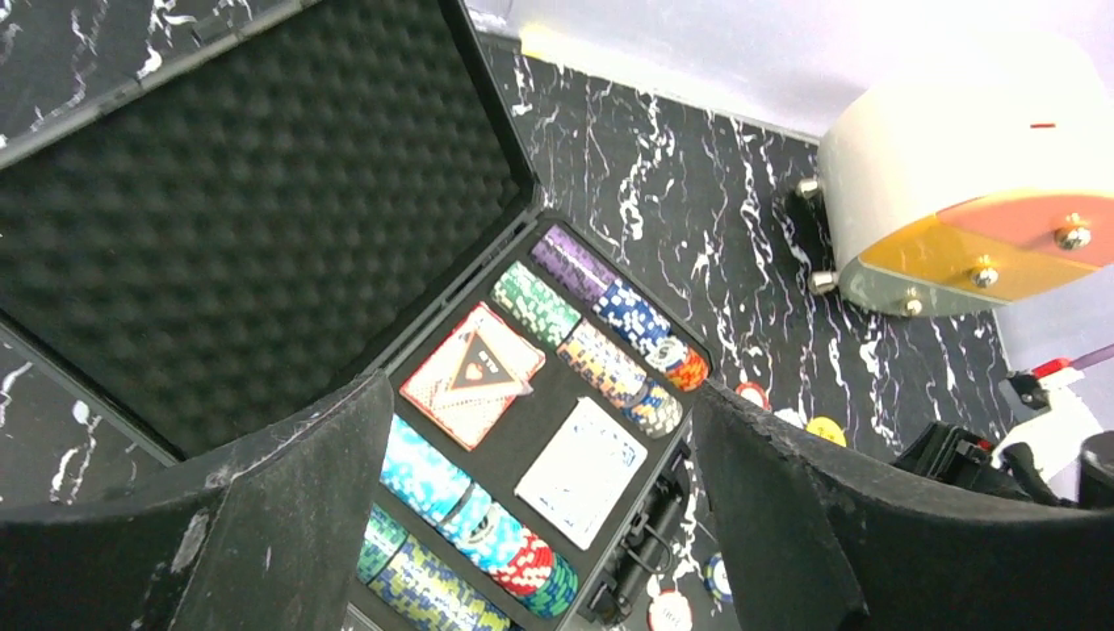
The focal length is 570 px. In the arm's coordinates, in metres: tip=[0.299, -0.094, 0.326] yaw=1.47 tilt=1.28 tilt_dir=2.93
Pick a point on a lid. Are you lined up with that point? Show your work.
Lid: at (245, 226)
Where the gripper would land, going straight down: (405, 484)
Gap right in the picture ~ -0.113 m
Gap up in the picture ~ 0.137 m
Picture right, in the arm's axes = (cos(yaw), sin(yaw)) = (cos(1.47), sin(1.47)) = (0.101, 0.995)
Picture up, in the arm's axes = (-sin(yaw), cos(yaw)) = (-0.995, 0.101)
Move = gap right * picture right + gap up * picture up = -0.113 * (0.101, 0.995) + 0.137 * (-0.995, 0.101) = (-0.148, -0.099) m
New position = tip + move = (0.299, -0.094) + (-0.148, -0.099) = (0.151, -0.193) m
Distance to move = sqrt((-0.148)**2 + (-0.099)**2) = 0.178 m
Lined up (within 0.02 m)? 0.178 >= 0.02, so no
